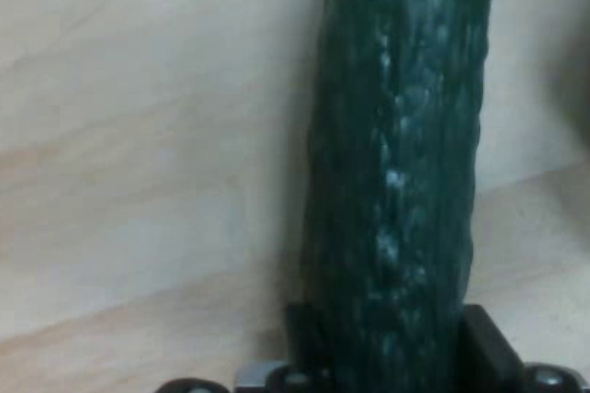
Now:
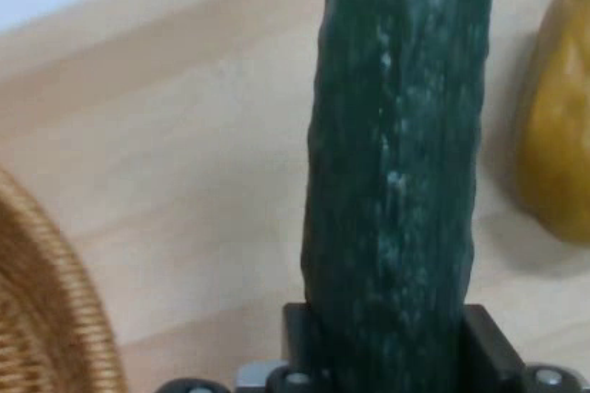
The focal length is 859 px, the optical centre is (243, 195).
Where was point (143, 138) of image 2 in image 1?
[44, 31]
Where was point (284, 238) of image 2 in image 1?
[250, 191]
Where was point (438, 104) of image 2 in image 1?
moved
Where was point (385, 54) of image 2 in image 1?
moved
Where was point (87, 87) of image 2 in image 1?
out of view
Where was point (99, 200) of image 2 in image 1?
out of view
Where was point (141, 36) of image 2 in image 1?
out of view
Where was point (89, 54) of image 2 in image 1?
out of view
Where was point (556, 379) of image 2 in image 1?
on the gripper
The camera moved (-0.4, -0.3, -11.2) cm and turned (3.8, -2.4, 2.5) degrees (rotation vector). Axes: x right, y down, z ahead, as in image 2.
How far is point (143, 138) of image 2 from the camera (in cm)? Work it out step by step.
Match in image 1: (44, 31)
Lens distortion: small
Corrected for the turn = (44, 31) rotated by (-3.8, 2.4, -2.5) degrees = (78, 98)
Disparity in x = 78 − 143 = -65 px
Pixels from centre = 78 − 243 = -165 px
Depth = (focal length × move right − pixels from centre × move ahead) ÷ disparity = (859 × (-0.4) − (-165) × (-11.2)) ÷ (-65) = (-343.6 − 1848) ÷ (-65) = -2191.6 ÷ (-65) = 33.7 cm
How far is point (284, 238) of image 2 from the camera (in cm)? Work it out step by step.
Match in image 1: (250, 191)
Lens distortion: small
Corrected for the turn = (250, 191) rotated by (-3.8, 2.4, -2.5) degrees = (287, 247)
Disparity in y = 247 − 238 = 9 px, too small to triangulate
Depth by eye ≈ 33.6 cm
